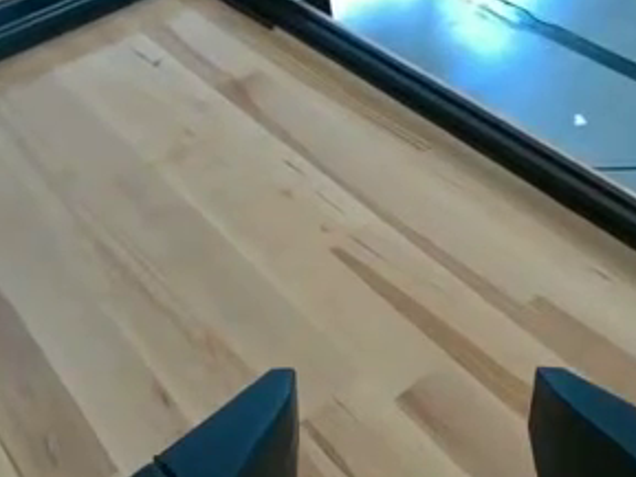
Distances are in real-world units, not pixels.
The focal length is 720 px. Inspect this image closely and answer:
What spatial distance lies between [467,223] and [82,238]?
10.42 inches

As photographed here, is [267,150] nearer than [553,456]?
No

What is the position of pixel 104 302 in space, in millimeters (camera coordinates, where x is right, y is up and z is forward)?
(-135, -41, 459)

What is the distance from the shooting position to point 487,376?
0.386 m

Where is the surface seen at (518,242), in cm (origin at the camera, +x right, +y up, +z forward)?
(12.9, -0.3, 45.2)

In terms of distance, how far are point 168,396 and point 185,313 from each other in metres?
0.060

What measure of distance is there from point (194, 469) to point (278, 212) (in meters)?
0.430

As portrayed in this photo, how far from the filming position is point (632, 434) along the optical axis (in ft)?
0.250

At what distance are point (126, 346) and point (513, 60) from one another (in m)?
1.884

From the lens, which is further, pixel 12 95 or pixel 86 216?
pixel 12 95

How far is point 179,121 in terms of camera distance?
58.6cm

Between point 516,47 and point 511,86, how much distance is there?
0.678 feet

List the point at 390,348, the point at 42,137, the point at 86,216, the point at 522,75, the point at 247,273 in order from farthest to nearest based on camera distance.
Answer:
1. the point at 522,75
2. the point at 42,137
3. the point at 86,216
4. the point at 247,273
5. the point at 390,348

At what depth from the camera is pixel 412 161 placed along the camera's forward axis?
1.701 ft

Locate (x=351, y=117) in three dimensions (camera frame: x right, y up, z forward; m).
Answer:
(0.027, 0.095, 0.564)

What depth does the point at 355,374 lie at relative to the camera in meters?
0.398

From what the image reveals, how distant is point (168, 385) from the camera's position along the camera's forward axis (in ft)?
1.342

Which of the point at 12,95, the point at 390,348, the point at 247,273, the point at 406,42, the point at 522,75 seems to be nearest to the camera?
the point at 390,348

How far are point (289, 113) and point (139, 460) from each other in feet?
0.995

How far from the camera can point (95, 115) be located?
0.607 meters

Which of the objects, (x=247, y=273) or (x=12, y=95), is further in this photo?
(x=12, y=95)

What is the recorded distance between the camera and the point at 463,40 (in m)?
2.189

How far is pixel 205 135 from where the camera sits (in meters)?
0.570
